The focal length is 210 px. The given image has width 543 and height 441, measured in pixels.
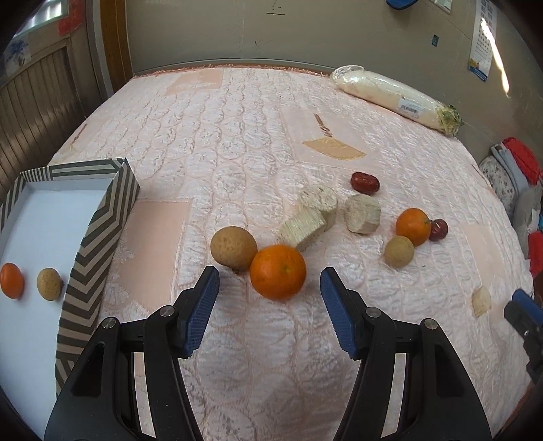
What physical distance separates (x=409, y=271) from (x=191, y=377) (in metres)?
0.17

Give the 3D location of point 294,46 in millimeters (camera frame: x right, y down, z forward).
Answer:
(78, -524, 457)

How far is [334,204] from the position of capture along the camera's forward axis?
0.472 ft

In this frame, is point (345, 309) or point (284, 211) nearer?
point (345, 309)

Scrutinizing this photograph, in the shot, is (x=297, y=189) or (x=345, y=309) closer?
(x=345, y=309)

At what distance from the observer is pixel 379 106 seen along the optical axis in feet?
1.08

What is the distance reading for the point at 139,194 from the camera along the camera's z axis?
0.16 metres

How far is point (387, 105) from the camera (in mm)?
316

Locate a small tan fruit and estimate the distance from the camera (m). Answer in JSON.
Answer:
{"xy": [399, 251], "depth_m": 0.130}

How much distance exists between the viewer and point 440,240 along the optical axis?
16.0 cm

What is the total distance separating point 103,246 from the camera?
11.0cm

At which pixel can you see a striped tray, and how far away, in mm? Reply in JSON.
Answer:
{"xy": [98, 234], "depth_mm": 104}

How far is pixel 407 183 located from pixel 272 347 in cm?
22.2

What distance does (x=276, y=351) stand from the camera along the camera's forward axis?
104 millimetres

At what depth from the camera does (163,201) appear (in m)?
0.15

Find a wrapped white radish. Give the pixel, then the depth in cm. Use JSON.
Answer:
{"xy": [390, 95], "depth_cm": 29.4}

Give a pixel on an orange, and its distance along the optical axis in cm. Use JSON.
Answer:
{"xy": [278, 271], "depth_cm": 10.5}

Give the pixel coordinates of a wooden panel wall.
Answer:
(34, 102)

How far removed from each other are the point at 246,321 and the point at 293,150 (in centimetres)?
16.7

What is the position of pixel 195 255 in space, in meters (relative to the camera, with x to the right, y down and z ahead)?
(-0.049, 0.022, 0.133)

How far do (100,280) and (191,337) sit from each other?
9.2cm

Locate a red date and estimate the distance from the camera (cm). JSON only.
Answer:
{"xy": [365, 182], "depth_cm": 17.4}

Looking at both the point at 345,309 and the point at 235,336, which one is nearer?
the point at 345,309
